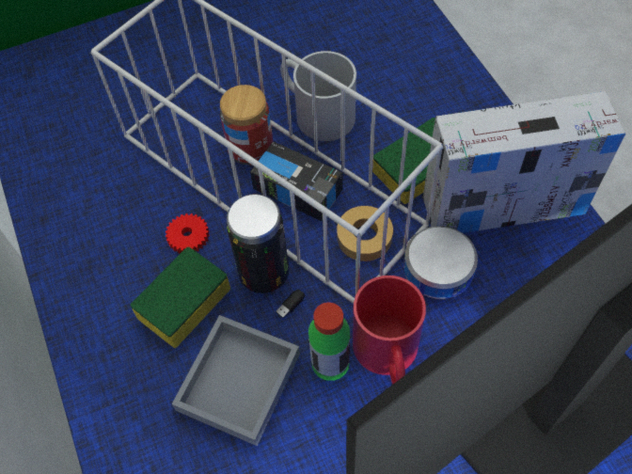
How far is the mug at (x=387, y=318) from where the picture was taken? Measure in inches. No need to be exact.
35
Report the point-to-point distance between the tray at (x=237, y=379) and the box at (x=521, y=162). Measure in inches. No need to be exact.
16
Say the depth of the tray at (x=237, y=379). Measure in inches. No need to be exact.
34
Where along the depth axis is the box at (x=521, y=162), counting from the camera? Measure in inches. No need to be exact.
33
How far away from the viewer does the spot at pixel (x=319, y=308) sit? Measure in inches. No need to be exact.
30
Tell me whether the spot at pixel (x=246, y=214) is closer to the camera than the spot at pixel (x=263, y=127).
yes
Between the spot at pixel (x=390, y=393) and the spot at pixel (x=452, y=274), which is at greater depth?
spot at pixel (x=452, y=274)
